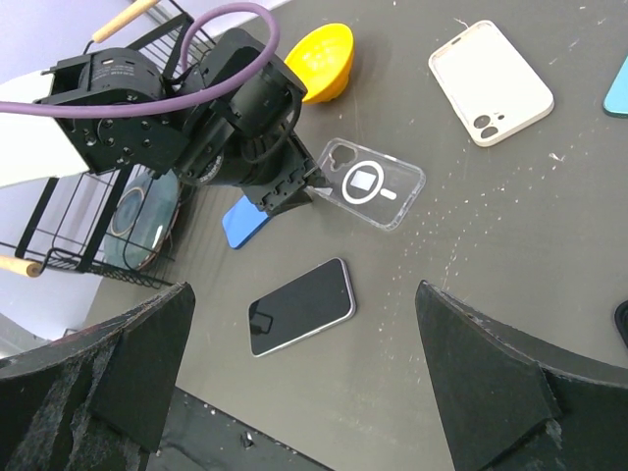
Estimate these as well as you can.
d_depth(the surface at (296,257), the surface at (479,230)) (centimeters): 12.6
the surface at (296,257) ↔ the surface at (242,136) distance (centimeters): 20.1
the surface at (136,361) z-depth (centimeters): 9.9
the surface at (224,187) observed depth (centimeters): 63.0
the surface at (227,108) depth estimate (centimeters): 28.6
